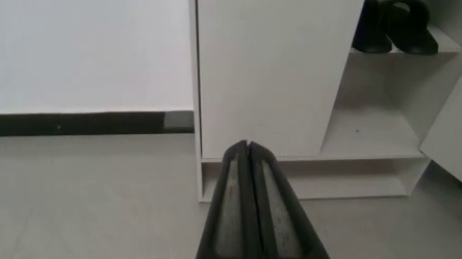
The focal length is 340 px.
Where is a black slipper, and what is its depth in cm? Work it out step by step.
Location: (403, 23)
Edges: (386, 34), (427, 22)
Apparent span = sqrt((427 - 386)^2 + (34 - 22)^2) = 43 px
Physical span ≈ 9.6 cm
Distance = focal length * physical span / apparent span = 340 * 9.6 / 43 = 75.9 cm
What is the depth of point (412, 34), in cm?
71.4
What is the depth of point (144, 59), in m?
0.92
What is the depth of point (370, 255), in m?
0.81
